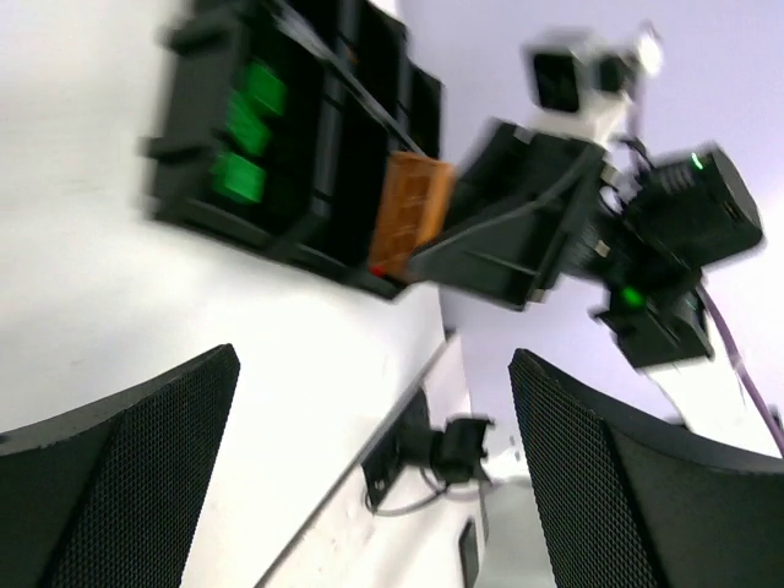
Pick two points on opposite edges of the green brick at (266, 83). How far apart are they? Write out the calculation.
Physical size ~ 4.2 cm
Edges: (266, 66), (266, 114)
Size in pixels = 114 - 66 = 48 px
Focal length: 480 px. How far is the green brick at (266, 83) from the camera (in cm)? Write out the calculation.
Distance = focal length * physical size / size in pixels = 480 * 4.2 / 48 = 42.0 cm
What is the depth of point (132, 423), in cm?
9.0
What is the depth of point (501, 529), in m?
1.11
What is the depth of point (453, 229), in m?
0.26
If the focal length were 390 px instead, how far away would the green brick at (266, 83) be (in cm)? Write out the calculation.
Distance = focal length * physical size / size in pixels = 390 * 4.2 / 48 = 34.1 cm
